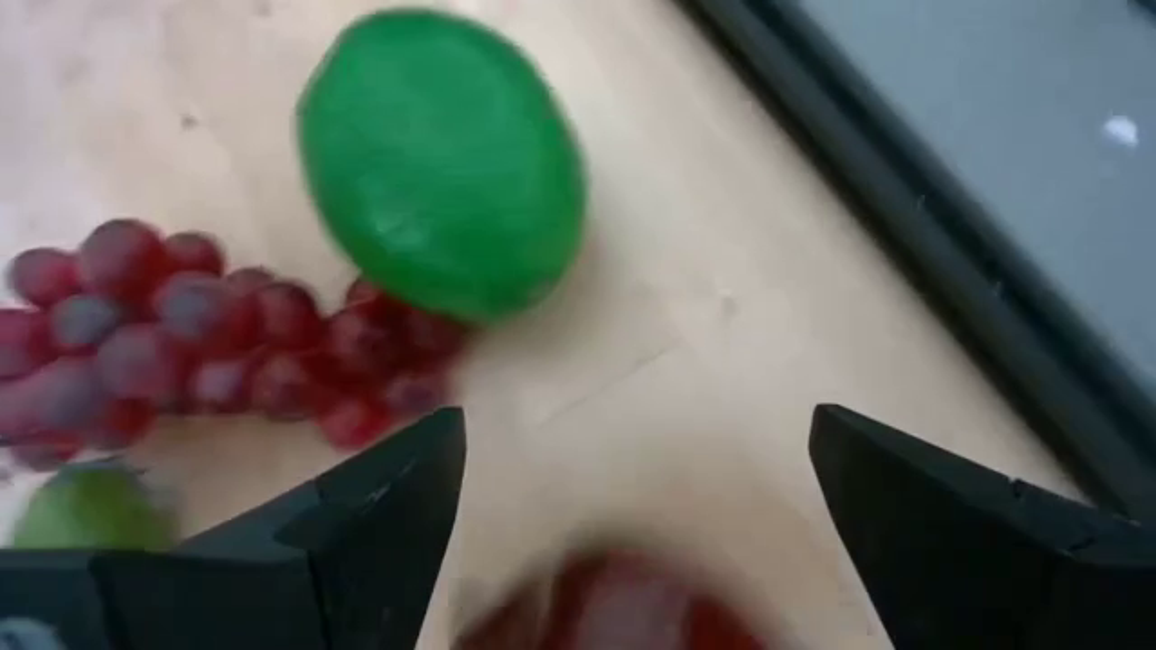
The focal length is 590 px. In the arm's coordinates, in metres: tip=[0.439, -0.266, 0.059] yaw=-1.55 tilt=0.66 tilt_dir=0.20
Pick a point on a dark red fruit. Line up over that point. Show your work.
Dark red fruit: pixel (42, 269)
Going straight down, the gripper lands at: (646, 453)
Offset right in the picture ≈ -0.153 m
Offset up in the picture ≈ 0.043 m
Picture right, in the arm's axes = (cos(yaw), sin(yaw)) = (cos(-1.55), sin(-1.55)) = (0.021, -1.000)
Picture up, in the arm's axes = (-sin(yaw), cos(yaw)) = (1.000, 0.021)
Move = offset right * picture right + offset up * picture up = -0.153 * (0.021, -1.000) + 0.043 * (1.000, 0.021) = (0.040, 0.154) m
Target = tip + move = (0.439, -0.266) + (0.040, 0.154) = (0.479, -0.112) m
Length of the move = sqrt(0.040^2 + 0.154^2) = 0.159 m
Lined up before the move (within 0.02 m)? 0.159 >= 0.02, so no
